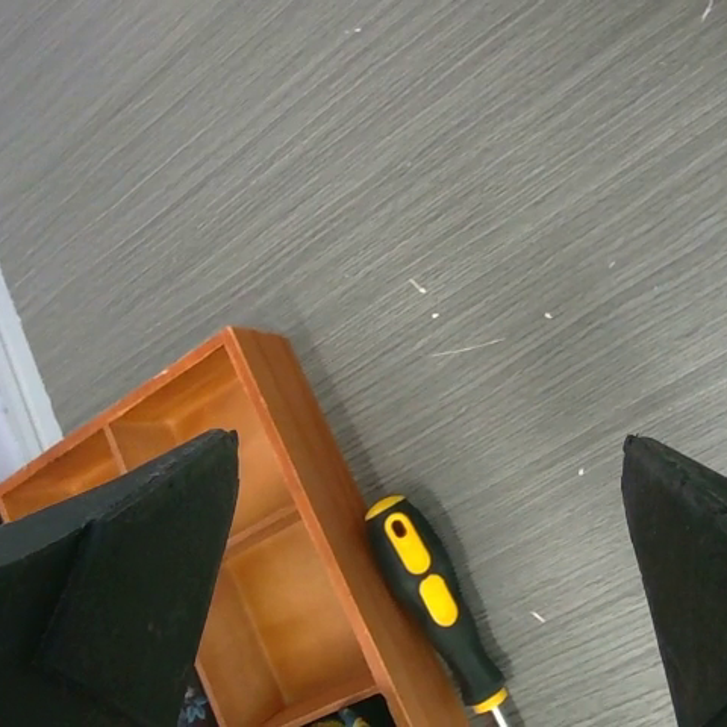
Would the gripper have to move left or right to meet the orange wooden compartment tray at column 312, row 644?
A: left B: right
A
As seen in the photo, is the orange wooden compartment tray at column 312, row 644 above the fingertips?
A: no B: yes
A
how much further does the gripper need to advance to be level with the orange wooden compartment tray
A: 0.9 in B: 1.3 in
A
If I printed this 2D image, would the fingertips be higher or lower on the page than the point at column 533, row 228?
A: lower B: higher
A
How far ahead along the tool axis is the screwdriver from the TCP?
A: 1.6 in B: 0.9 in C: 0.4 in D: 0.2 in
A
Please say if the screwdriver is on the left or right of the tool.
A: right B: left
B
